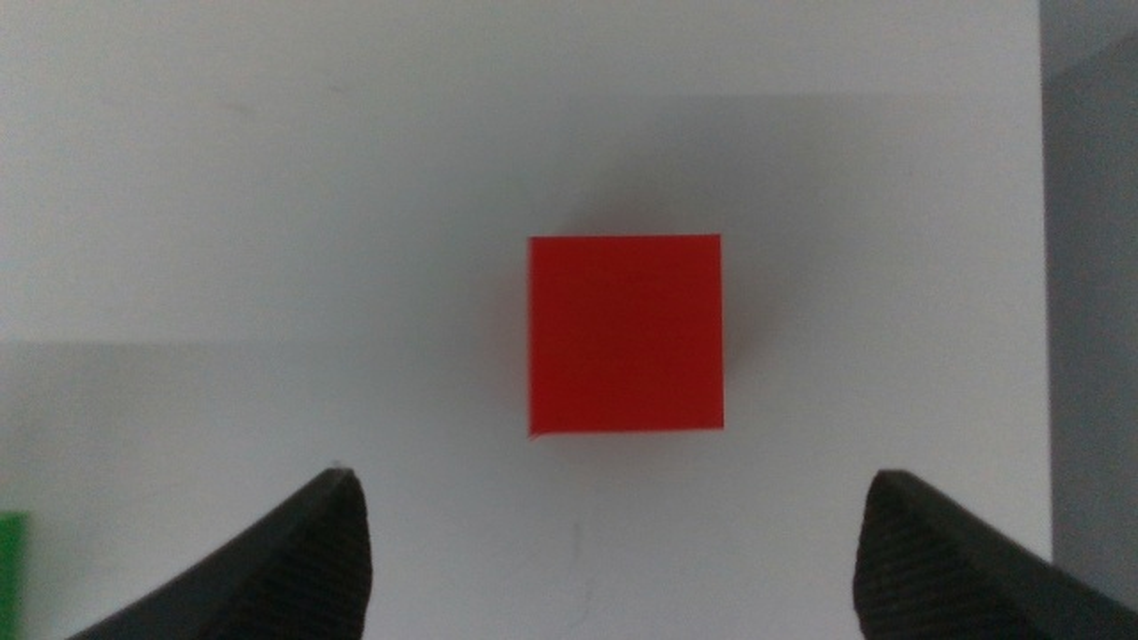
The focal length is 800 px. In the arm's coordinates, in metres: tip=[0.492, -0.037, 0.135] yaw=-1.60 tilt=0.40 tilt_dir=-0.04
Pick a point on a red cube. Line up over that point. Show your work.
Red cube: pixel (626, 290)
Spot straight below the gripper: (590, 437)
Gap right in the image ≈ 0.009 m
Gap up in the image ≈ 0.043 m
Image right, in the arm's axes = (cos(yaw), sin(yaw)) = (cos(-1.60), sin(-1.60)) = (-0.029, -1.000)
Image up, in the arm's axes = (-sin(yaw), cos(yaw)) = (1.000, -0.029)
Move = gap right × image right + gap up × image up = 0.009 × (-0.029, -1.000) + 0.043 × (1.000, -0.029) = (0.043, -0.010) m
Target = tip + move = (0.492, -0.037) + (0.043, -0.010) = (0.535, -0.047) m
Length of the move = √(0.043² + (-0.010)²) = 0.044 m
Already lined up (within 0.02 m)? 0.044 ≥ 0.02, so no
